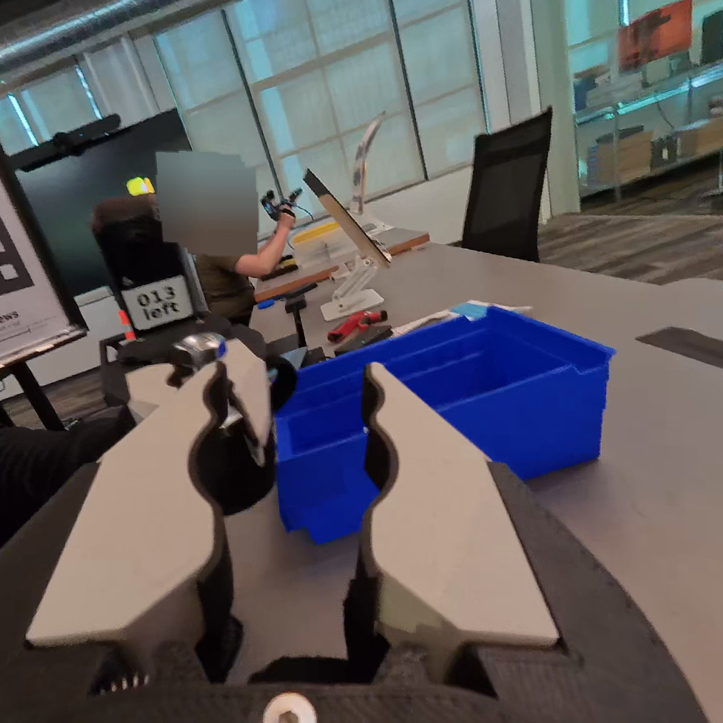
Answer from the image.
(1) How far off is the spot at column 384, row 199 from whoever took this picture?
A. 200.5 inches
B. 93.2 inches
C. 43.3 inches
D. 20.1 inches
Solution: A. 200.5 inches
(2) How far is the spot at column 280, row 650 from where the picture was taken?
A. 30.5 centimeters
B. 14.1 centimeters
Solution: A. 30.5 centimeters
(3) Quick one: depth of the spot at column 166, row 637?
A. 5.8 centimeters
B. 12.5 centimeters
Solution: A. 5.8 centimeters
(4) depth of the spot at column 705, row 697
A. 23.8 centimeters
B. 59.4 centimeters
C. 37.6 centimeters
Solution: A. 23.8 centimeters
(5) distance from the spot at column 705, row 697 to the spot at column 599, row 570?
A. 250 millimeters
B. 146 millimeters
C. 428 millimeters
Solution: A. 250 millimeters
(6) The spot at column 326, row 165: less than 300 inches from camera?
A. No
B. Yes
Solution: B. Yes
